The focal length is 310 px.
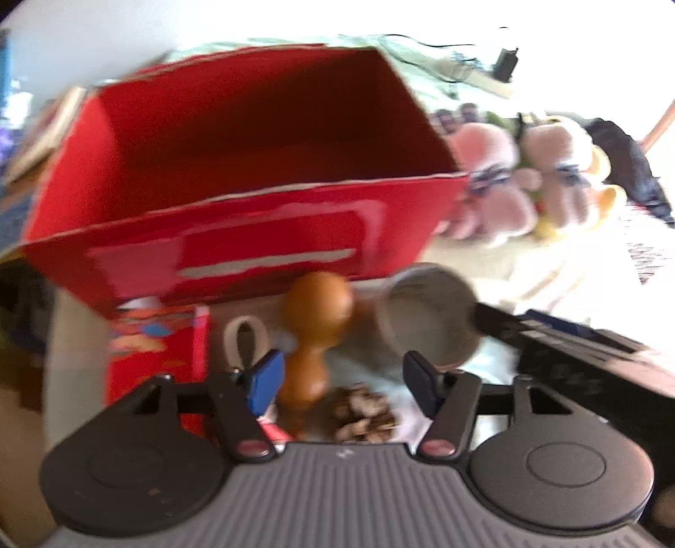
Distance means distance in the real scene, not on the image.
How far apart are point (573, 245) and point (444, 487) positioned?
42.4cm

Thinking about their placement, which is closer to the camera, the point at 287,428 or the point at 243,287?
the point at 287,428

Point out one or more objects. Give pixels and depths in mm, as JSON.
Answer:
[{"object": "small red printed carton", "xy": [160, 350], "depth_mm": 199}, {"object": "red box", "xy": [236, 169], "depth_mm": 326}]

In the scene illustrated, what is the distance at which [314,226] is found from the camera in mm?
197

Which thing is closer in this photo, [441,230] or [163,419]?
[163,419]

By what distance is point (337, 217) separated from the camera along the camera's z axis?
0.19 metres

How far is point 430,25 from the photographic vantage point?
523mm

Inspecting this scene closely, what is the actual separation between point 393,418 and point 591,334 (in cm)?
15.4

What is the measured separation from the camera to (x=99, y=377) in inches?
8.56

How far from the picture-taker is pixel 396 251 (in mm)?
260

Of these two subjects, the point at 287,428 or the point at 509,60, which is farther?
the point at 509,60

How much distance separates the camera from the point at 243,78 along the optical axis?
0.827 feet

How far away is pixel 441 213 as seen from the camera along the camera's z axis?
221mm

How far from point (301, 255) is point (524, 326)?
15.6 cm

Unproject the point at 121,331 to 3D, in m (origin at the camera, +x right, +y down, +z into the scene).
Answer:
(-0.181, 0.041, 0.201)

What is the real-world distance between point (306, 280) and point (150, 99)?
25.1cm

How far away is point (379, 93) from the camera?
279 millimetres

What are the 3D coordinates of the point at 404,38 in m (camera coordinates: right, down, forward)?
(0.123, -0.528, 0.527)
